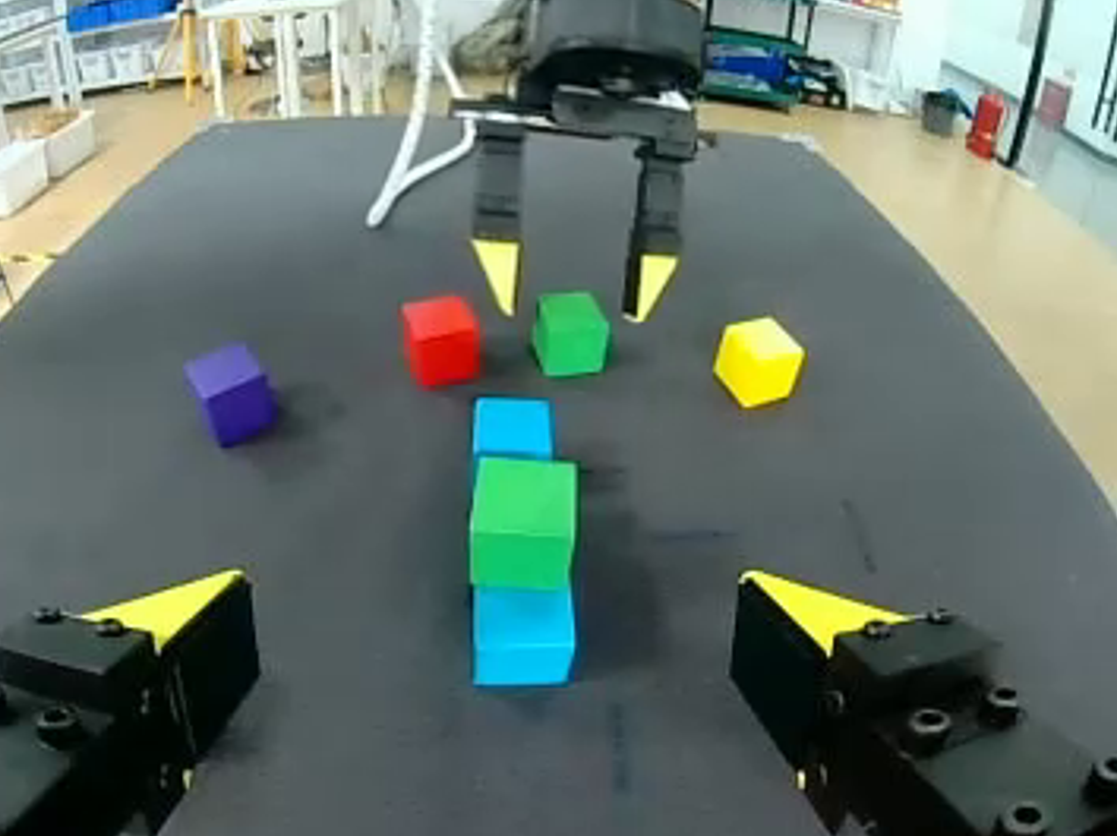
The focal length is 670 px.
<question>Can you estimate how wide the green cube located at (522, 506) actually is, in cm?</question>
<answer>3.0 centimetres</answer>
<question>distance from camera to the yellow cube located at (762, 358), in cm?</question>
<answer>30.6 centimetres</answer>
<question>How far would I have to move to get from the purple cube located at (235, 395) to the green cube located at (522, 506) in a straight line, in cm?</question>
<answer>15.2 centimetres</answer>
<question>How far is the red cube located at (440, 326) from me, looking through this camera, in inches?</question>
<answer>12.4 inches</answer>
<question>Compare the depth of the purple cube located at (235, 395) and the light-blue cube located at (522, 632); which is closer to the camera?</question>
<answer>the light-blue cube</answer>
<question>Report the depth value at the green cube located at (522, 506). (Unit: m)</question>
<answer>0.190 metres</answer>
